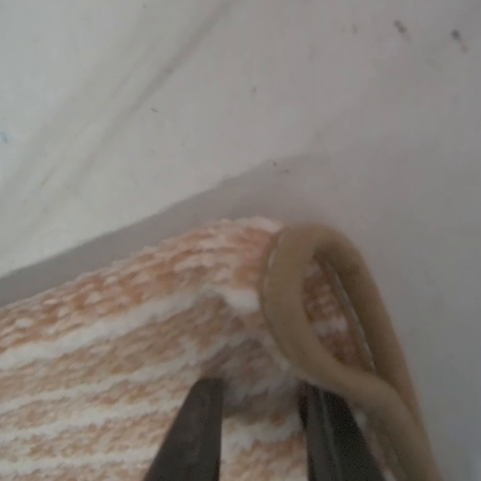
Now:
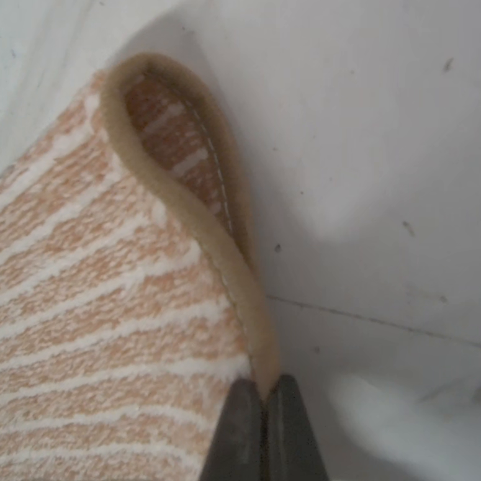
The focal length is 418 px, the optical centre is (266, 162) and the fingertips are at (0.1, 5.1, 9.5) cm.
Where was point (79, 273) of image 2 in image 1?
[135, 427]
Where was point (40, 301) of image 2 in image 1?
[64, 446]
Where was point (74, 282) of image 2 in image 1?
[125, 435]
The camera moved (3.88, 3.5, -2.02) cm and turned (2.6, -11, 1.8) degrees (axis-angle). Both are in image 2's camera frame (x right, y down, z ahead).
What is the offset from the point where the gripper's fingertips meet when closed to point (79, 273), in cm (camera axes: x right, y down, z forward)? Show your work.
Same point in image 1: (135, 427)
Lens distortion: small
Corrected for the turn = (135, 427) rotated by (-2.6, 11, -1.8) degrees = (225, 446)
Disparity in y = 446 − 273 = 173 px
Pixels from centre = 446 − 162 = 284 px
Depth = (focal length × move down − pixels from centre × move ahead) ÷ disparity = (418 × 3.5 − 284 × (-2.02)) ÷ 173 = (1463 − (-573.68)) ÷ 173 = 2036.68 ÷ 173 = 11.8 cm
Right of the camera ≈ -5.2 cm
Down from the camera ≈ 2.9 cm
Offset = (right, down, depth) − fingertips = (-5.2, 2.9, 11.8) − (0.1, 5.1, 9.5) = (-5.3, -2.2, 2.3) cm
Between the fingers? no
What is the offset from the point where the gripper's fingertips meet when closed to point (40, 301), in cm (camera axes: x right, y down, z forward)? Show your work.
Same point in image 1: (64, 446)
Lens distortion: small
Corrected for the turn = (64, 446) rotated by (-2.6, 11, -1.8) degrees = (160, 459)
Disparity in y = 459 − 301 = 158 px
Pixels from centre = 459 − 162 = 297 px
Depth = (focal length × move down − pixels from centre × move ahead) ÷ disparity = (418 × 3.5 − 297 × (-2.02)) ÷ 158 = (1463 − (-599.94)) ÷ 158 = 2062.94 ÷ 158 = 13.1 cm
Right of the camera ≈ -7.1 cm
Down from the camera ≈ 4.0 cm
Offset = (right, down, depth) − fingertips = (-7.1, 4.0, 13.1) − (0.1, 5.1, 9.5) = (-7.2, -1.1, 3.6) cm
Between the fingers? no
